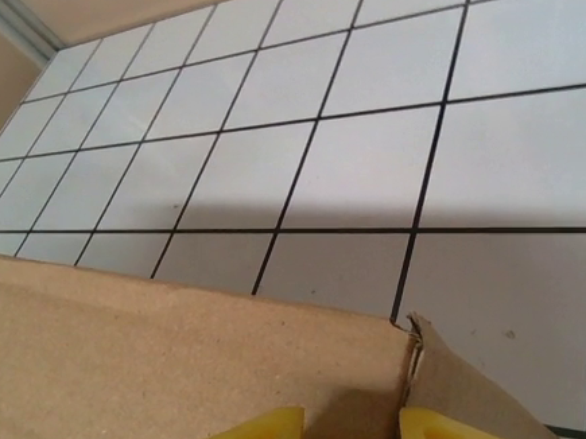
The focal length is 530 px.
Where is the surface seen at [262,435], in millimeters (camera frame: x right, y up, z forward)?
(-5, -33, 80)

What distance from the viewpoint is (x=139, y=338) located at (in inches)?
5.31

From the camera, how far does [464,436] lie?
0.075 meters

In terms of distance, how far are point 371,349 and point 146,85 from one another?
0.543m

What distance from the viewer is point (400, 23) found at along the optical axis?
423 mm

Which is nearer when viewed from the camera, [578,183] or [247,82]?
[578,183]

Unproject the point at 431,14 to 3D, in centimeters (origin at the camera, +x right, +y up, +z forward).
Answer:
(10.8, 15.9, 41.0)

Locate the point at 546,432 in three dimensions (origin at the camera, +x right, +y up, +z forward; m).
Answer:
(0.099, -0.083, 0.195)

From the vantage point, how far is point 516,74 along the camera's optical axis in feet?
1.090

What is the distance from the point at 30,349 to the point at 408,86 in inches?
11.84

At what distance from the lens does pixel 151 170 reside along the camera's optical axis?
48.6 cm

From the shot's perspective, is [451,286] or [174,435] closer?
[174,435]

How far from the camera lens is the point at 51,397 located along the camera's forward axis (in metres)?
0.143

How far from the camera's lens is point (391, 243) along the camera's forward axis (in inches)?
12.18

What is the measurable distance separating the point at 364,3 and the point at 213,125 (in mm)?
168

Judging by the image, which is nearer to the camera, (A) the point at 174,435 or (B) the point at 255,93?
(A) the point at 174,435

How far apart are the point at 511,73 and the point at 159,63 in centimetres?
39.6

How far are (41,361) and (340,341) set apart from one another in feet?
0.317

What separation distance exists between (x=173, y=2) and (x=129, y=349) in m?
0.623

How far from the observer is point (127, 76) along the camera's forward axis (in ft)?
2.047

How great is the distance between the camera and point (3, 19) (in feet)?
2.573

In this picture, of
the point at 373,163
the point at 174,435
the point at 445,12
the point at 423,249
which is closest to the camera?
the point at 174,435

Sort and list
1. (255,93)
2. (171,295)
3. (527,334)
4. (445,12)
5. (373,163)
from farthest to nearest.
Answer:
(255,93) → (445,12) → (373,163) → (527,334) → (171,295)
